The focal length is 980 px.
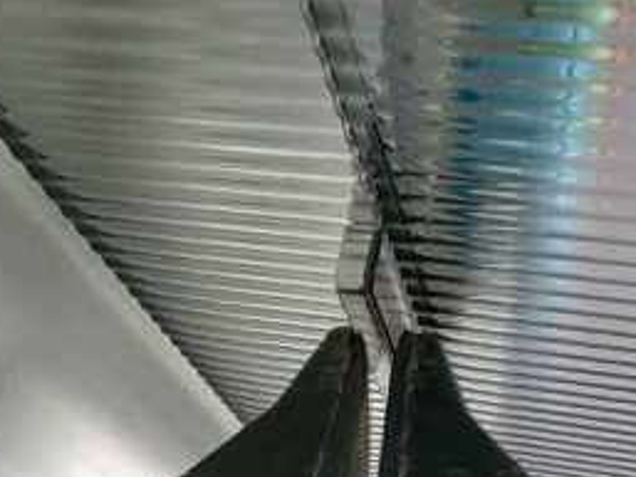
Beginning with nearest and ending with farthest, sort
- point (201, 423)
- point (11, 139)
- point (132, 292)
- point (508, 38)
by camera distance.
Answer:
point (508, 38) → point (11, 139) → point (132, 292) → point (201, 423)

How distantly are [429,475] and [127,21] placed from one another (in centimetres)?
5.9

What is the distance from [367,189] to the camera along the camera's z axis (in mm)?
123

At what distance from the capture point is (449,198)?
120 millimetres

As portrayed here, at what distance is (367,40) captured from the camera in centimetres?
10.0

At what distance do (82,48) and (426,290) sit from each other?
0.189 ft

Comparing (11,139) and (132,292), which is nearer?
(11,139)

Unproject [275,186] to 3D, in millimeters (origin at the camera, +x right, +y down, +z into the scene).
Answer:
(-5, -7, 130)

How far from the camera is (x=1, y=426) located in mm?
151

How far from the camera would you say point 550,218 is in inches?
4.60

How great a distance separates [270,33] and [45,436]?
87 millimetres

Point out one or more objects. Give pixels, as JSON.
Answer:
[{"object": "clear drawer handle", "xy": [365, 290]}]

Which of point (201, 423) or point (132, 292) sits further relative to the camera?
point (201, 423)

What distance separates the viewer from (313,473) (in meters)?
0.09

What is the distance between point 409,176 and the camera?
118 millimetres

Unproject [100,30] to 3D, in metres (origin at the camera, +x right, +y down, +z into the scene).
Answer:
(-0.024, -0.023, 0.112)

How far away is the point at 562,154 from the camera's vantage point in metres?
0.11

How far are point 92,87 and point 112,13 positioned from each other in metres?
0.02
